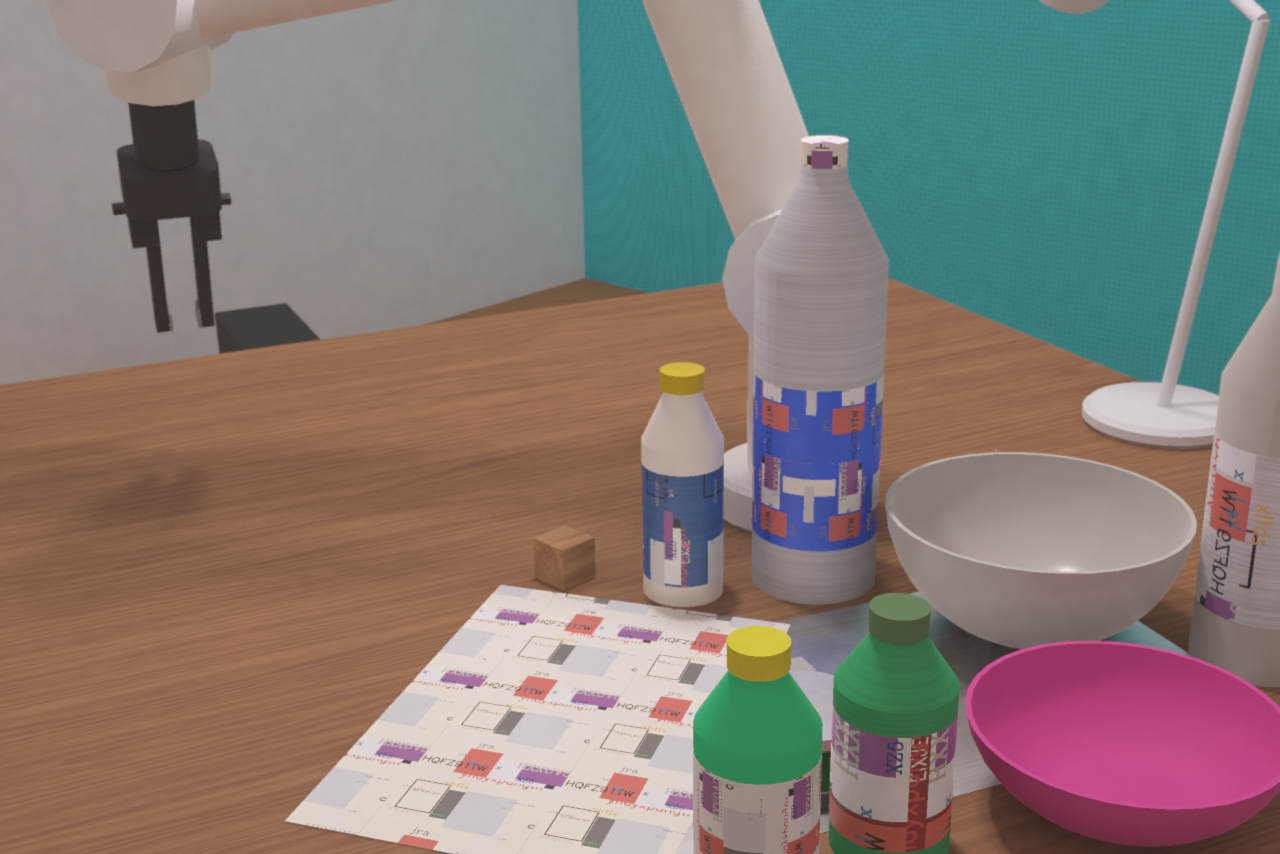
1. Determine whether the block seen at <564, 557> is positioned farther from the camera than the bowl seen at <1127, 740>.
Yep
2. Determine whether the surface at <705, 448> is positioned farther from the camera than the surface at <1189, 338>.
Nope
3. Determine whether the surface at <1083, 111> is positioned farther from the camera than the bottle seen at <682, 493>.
Yep
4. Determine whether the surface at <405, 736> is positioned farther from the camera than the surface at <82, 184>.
Nope
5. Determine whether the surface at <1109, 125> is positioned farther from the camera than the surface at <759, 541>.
Yep
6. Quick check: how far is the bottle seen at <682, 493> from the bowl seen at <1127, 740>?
32.1 centimeters
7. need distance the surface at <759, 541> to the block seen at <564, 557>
13.6 centimeters
